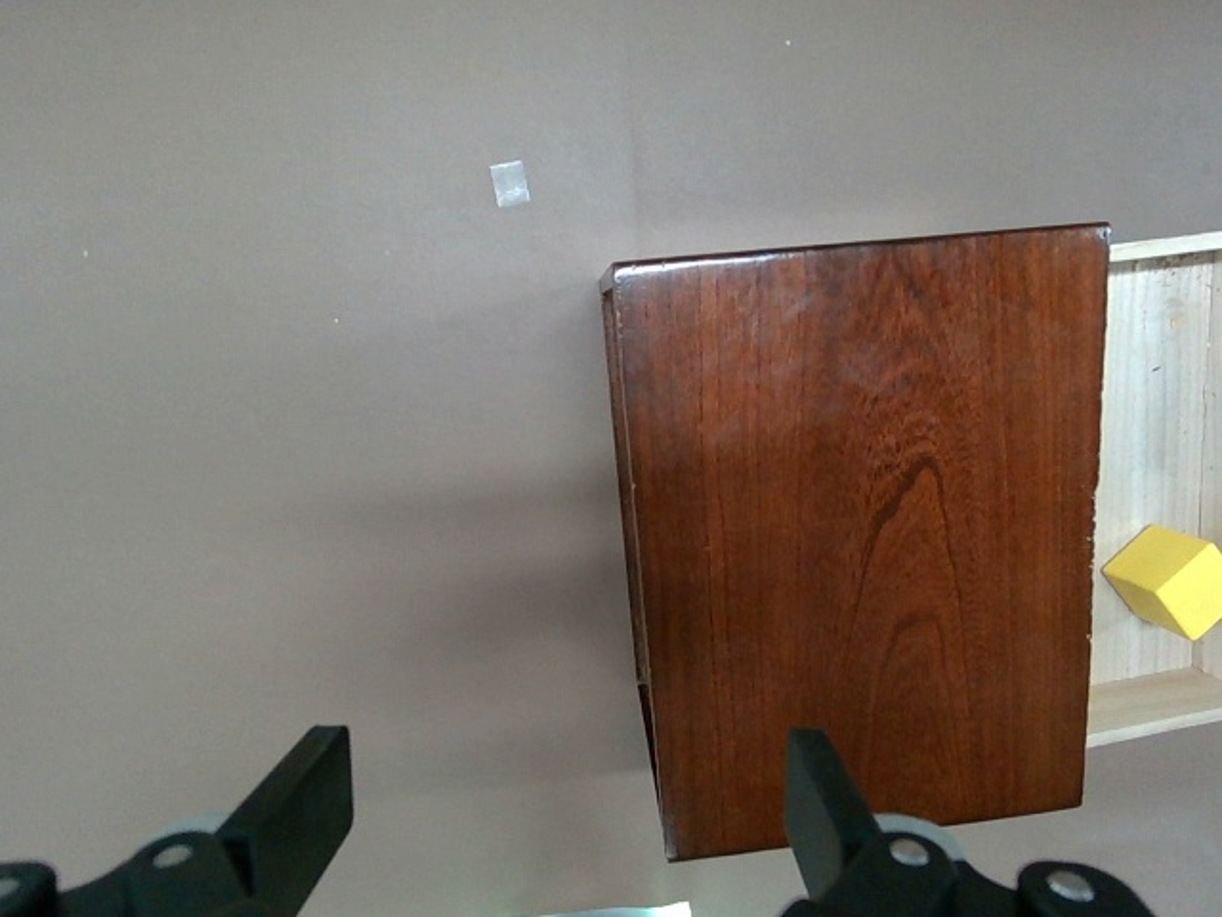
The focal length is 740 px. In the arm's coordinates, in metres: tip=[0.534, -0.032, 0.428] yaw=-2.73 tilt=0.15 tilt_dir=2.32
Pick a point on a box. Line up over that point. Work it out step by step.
Box: at (869, 516)
Spot straight below the gripper: (576, 421)
Gap right in the picture ≈ 0.158 m
Gap up in the picture ≈ -0.021 m
Picture right, in the arm's axes = (cos(yaw), sin(yaw)) = (cos(-2.73), sin(-2.73)) = (-0.916, -0.400)
Picture up, in the arm's axes = (-sin(yaw), cos(yaw)) = (0.400, -0.916)
Move = gap right × picture right + gap up × picture up = 0.158 × (-0.916, -0.400) + (-0.021) × (0.400, -0.916) = (-0.153, -0.044) m
Target = tip + move = (0.534, -0.032) + (-0.153, -0.044) = (0.381, -0.076) m
Length of the move = √((-0.153)² + (-0.044)²) = 0.159 m
Already lined up (within 0.02 m)? 0.159 ≥ 0.02, so no
